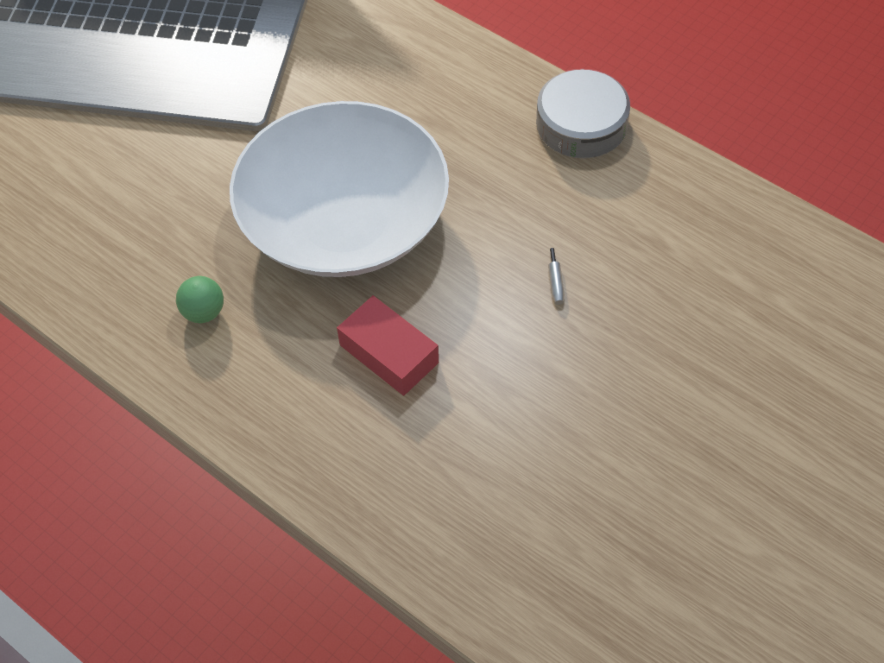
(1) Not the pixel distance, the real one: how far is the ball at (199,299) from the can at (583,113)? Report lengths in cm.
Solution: Approximately 38.4 cm
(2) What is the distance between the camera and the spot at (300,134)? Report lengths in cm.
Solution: Approximately 115.2 cm
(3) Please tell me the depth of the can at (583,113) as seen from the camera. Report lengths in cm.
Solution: Approximately 115.5 cm
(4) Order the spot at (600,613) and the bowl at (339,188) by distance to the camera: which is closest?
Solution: The spot at (600,613)
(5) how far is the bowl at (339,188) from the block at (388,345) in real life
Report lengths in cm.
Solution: Approximately 19.2 cm
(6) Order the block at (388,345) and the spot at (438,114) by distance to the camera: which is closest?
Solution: The block at (388,345)
